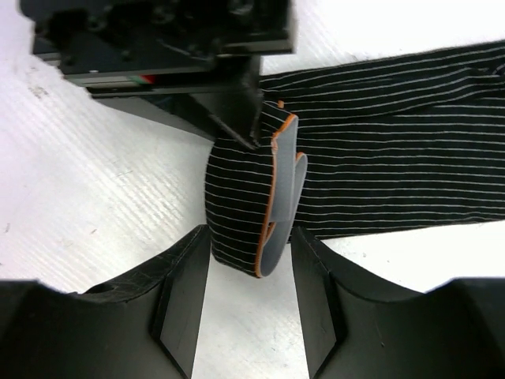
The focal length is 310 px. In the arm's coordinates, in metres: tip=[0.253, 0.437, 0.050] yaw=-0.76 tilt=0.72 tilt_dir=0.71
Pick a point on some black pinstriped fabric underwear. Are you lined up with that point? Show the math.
Black pinstriped fabric underwear: at (384, 145)
Going straight down, the gripper lands at: (243, 223)
Error right in the picture ≈ 0.089 m
Error up in the picture ≈ 0.039 m
Picture right, in the arm's axes = (cos(yaw), sin(yaw)) = (cos(-0.76), sin(-0.76)) = (0.725, -0.689)
Picture up, in the arm's axes = (-sin(yaw), cos(yaw)) = (0.689, 0.725)
Move = error right * picture right + error up * picture up = 0.089 * (0.725, -0.689) + 0.039 * (0.689, 0.725) = (0.091, -0.033) m
Goal = tip + move = (0.253, 0.437) + (0.091, -0.033) = (0.344, 0.404) m
Length of the move = sqrt(0.091^2 + (-0.033)^2) = 0.097 m
Lined up (within 0.02 m)? 0.097 >= 0.02, so no
